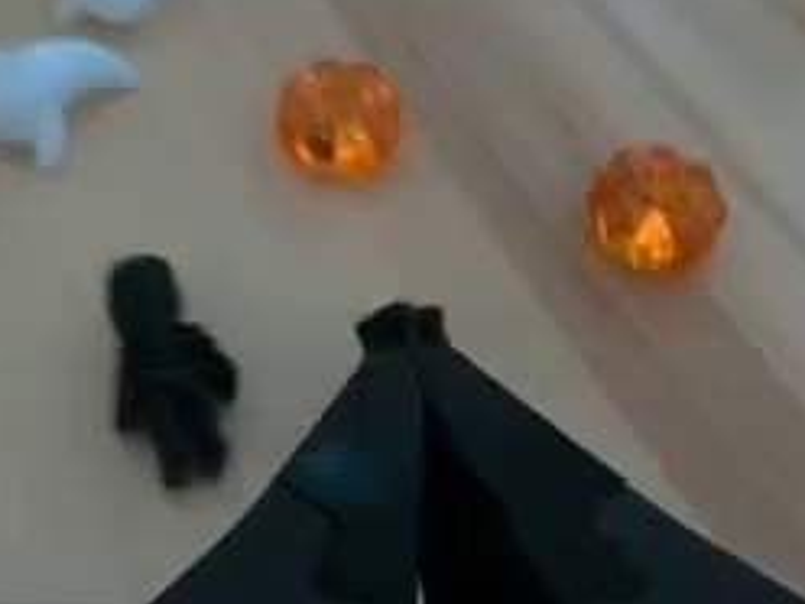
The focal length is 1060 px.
(1) Judging by the image, how wide do you think the orange pumpkin at <342, 105> is?
A) 2.2 centimetres
B) 4.7 centimetres
Solution: A
(2) i need the depth for the small white ghost-shaped trinket at <24, 79>
A) 18.4 centimetres
B) 36.9 centimetres
Solution: A
